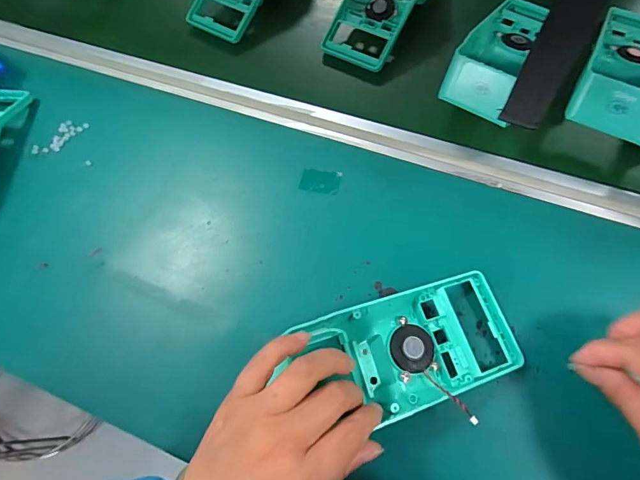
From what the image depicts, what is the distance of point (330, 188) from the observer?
389 mm

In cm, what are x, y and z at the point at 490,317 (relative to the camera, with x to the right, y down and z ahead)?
(14.0, 6.3, 31.7)

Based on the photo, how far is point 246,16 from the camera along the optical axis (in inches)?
18.77

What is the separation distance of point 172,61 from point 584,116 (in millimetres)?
641

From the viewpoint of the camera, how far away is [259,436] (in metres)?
0.236

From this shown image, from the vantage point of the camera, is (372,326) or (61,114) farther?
(61,114)

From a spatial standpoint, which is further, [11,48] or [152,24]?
[152,24]

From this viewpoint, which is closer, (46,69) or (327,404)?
(327,404)

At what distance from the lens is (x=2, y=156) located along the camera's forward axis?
465 mm

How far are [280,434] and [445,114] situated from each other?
0.333 m

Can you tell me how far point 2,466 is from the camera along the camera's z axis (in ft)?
4.086

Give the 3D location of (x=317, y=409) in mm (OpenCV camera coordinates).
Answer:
(1, 96, 243)

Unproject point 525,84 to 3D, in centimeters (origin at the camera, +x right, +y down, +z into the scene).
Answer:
(12.6, -9.5, 22.3)

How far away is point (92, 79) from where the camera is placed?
477 millimetres

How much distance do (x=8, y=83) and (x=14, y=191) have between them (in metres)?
0.156

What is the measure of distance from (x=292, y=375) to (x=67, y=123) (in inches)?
15.85

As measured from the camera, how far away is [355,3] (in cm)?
44.8

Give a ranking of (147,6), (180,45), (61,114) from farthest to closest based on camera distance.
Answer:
(180,45) → (147,6) → (61,114)

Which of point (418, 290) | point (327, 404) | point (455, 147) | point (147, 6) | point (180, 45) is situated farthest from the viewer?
point (180, 45)

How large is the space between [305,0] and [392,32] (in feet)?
0.543

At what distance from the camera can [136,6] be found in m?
0.613

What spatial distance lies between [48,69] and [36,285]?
258mm

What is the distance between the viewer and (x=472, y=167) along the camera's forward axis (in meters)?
0.377
